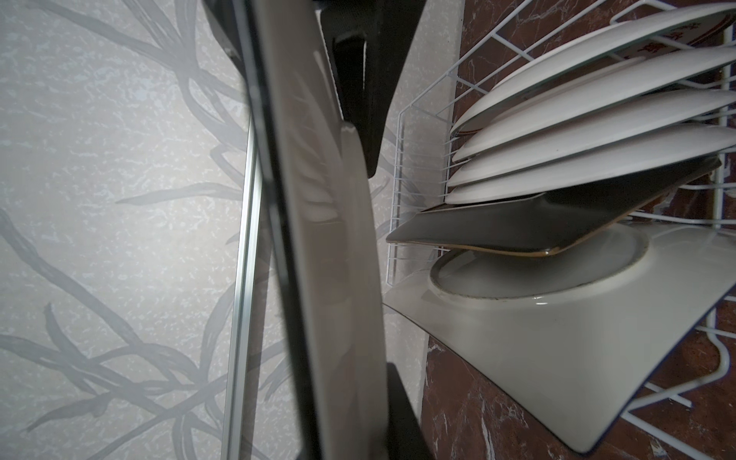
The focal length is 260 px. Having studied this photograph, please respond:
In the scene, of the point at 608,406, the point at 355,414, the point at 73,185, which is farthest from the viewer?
the point at 73,185

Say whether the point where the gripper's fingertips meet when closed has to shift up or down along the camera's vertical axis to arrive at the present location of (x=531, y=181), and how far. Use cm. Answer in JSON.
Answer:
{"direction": "up", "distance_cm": 8.0}

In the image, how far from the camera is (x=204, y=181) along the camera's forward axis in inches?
18.25

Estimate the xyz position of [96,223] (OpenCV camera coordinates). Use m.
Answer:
(-0.440, -0.008, 0.420)

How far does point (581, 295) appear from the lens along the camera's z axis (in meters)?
0.149

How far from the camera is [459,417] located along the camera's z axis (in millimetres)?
465

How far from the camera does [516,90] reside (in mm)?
184

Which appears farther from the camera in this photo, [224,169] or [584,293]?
[224,169]

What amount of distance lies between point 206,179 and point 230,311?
0.232m

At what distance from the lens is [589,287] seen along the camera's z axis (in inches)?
5.98

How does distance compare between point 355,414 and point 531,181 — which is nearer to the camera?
point 355,414

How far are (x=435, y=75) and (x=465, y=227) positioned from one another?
20.33 inches

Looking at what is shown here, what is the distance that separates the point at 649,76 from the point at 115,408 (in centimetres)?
75.1

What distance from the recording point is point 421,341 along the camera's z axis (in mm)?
614

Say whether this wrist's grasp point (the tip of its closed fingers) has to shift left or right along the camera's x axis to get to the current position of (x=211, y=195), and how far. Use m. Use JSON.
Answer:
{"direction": "left", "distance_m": 0.280}

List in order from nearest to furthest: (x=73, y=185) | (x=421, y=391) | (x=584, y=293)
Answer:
(x=584, y=293) → (x=73, y=185) → (x=421, y=391)

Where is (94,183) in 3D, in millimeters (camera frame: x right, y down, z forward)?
(-439, -69, 417)

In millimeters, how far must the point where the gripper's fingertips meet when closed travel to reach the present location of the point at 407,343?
557

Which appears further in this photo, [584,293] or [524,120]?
[524,120]

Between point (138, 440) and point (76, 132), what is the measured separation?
493 mm

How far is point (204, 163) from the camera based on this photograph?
1.514 feet

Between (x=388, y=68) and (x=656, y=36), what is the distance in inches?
6.61

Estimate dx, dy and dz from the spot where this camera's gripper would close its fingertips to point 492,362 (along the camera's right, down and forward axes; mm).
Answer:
(70, 18, 49)

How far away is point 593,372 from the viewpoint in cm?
11.5

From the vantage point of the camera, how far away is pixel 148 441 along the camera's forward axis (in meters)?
0.455

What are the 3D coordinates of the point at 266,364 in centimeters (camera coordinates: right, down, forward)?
(-19.9, 25.1, 51.1)

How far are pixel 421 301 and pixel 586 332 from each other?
11.7cm
